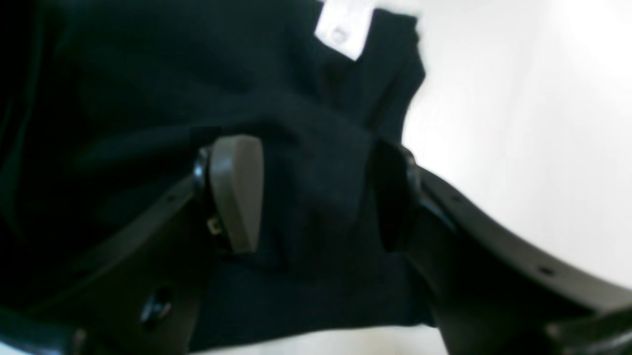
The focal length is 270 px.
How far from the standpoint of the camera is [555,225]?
0.768 ft

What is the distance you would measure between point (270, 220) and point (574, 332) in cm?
16.1

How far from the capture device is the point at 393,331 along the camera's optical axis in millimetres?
202

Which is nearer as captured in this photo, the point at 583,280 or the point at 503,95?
the point at 583,280

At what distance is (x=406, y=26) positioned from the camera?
210 millimetres

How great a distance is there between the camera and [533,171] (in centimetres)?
23.2

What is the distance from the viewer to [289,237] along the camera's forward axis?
0.185 meters

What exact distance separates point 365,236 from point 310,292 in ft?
0.179

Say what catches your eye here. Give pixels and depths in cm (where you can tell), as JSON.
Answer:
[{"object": "T-shirt", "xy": [148, 89]}, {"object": "tag", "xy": [345, 26], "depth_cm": 20.2}]

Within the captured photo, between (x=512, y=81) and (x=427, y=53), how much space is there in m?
0.082

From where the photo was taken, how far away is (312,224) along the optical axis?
189 millimetres

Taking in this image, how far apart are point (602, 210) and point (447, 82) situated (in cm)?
19.3

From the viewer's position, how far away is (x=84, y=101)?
0.565ft

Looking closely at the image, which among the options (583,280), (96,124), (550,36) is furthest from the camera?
(550,36)

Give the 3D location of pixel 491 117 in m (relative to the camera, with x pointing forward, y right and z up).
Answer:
(0.225, 0.145, 0.050)

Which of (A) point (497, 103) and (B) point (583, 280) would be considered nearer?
(B) point (583, 280)

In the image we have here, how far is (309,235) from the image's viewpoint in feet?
0.618

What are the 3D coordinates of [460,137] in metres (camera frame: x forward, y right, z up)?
(0.219, 0.117, 0.033)
